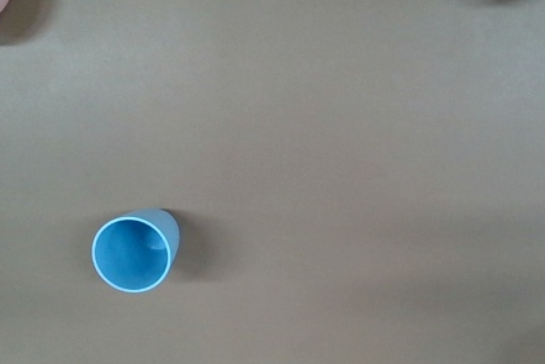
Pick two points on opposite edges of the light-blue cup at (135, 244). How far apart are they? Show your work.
Actual span ~ 8.4 cm
Edge pixels: (135, 211), (135, 291)
Apparent span = 291 - 211 = 80 px
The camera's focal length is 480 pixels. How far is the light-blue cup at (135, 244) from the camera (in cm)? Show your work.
Depth = focal length * actual span / apparent span = 480 * 8.4 / 80 = 50.4 cm
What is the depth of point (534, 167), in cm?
56.3
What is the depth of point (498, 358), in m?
0.621
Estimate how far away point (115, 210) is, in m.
0.571
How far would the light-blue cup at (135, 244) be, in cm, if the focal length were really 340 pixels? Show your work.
Depth = focal length * actual span / apparent span = 340 * 8.4 / 80 = 35.7 cm
